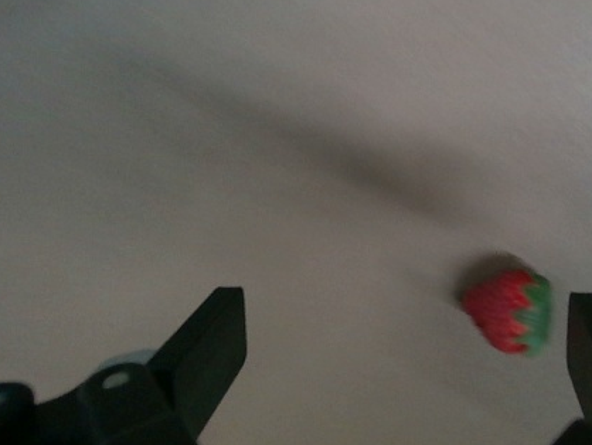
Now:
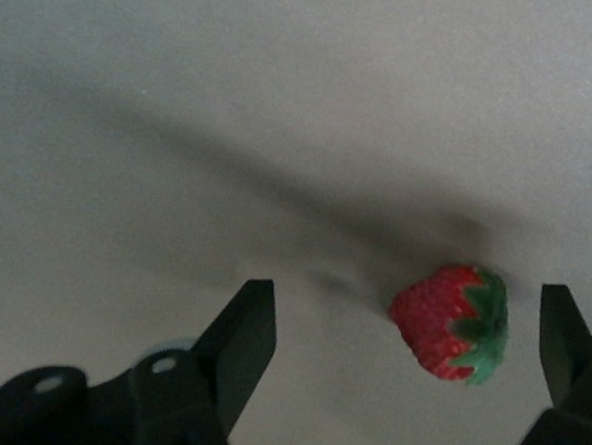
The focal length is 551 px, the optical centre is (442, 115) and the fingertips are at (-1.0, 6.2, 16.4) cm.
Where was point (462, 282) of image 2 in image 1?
[520, 282]
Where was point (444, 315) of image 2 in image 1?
[506, 306]
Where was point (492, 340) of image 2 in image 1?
[543, 326]
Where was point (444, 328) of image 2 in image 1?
[506, 315]
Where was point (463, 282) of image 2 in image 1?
[521, 283]
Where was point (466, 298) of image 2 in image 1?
[523, 294]
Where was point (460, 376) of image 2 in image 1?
[518, 350]
